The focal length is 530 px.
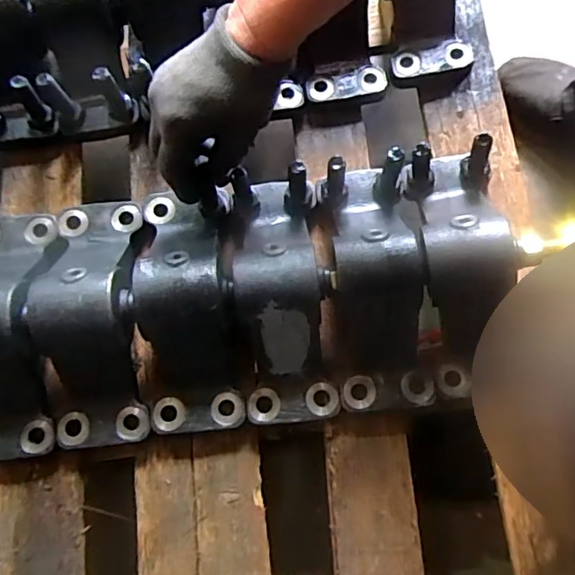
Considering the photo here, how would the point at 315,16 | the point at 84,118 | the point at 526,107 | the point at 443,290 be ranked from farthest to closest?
the point at 526,107 → the point at 84,118 → the point at 443,290 → the point at 315,16

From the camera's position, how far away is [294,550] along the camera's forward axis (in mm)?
580

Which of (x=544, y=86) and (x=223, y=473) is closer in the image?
(x=223, y=473)

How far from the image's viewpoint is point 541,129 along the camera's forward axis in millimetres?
633

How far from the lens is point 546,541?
1.443 feet

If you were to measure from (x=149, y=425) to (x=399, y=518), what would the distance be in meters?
0.232

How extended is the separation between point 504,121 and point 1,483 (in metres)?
0.584

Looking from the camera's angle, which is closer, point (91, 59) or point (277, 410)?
point (277, 410)

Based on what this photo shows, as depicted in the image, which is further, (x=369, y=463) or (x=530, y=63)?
(x=530, y=63)

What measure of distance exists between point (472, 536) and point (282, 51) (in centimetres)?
51.3

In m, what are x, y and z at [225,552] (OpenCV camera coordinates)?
(-0.054, 0.228, 0.460)

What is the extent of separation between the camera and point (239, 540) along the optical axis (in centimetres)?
46.2

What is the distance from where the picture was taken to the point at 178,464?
18.74 inches

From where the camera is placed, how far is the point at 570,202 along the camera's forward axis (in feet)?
2.089

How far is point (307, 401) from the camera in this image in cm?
46.9

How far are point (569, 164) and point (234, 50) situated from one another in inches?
17.71

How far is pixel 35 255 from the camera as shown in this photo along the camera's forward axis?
49.6cm

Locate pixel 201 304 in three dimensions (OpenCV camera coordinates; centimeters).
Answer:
(-6.9, 1.3, 43.0)

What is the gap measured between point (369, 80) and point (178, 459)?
0.411 meters

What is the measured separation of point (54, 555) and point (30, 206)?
0.326m

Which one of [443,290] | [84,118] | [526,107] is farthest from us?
[526,107]

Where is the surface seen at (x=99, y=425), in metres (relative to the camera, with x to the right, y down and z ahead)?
(-0.165, 0.121, 0.469)

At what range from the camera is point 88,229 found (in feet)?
1.661
